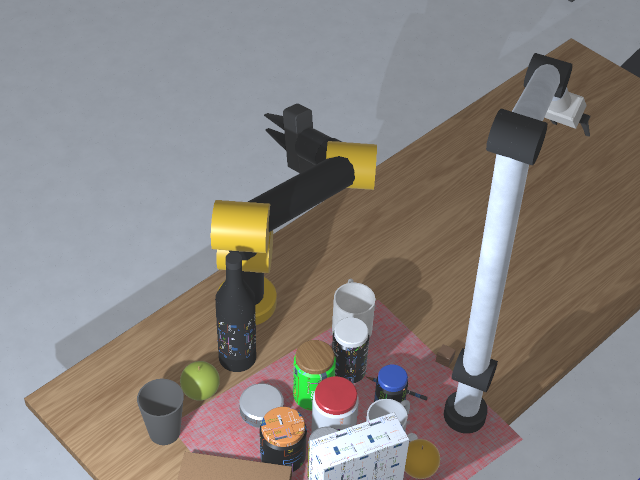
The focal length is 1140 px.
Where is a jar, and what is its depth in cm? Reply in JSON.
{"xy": [311, 370], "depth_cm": 212.0}
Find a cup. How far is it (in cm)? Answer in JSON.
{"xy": [160, 404], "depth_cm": 216.1}
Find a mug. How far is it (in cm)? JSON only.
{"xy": [354, 303], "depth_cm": 235.4}
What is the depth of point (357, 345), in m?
2.17
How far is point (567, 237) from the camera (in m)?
2.55
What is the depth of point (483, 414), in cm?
218.1
